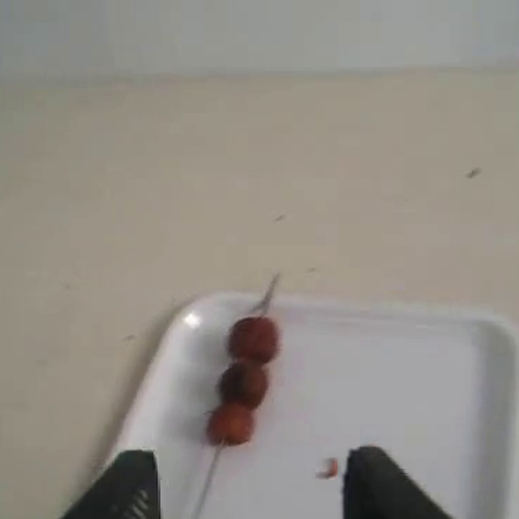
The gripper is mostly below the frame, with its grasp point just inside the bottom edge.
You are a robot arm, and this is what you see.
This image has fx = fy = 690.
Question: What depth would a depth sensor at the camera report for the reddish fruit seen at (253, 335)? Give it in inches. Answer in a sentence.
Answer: Measured from the camera, the reddish fruit seen at (253, 335) is 14.2 inches away.

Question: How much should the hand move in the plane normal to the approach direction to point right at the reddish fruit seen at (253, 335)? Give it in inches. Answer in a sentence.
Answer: The alignment correction needed for the reddish fruit seen at (253, 335) in gripper coordinates is 0.2 inches to the right and 2.6 inches down.

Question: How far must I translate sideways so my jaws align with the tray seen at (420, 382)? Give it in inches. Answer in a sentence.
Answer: In the left-right direction, the tray is displaced from the claw by 3.5 inches to the right.

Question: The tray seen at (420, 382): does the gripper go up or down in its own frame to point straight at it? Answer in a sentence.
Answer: For pointing at the tray seen at (420, 382), the required vertical shift in the gripper's frame is down.

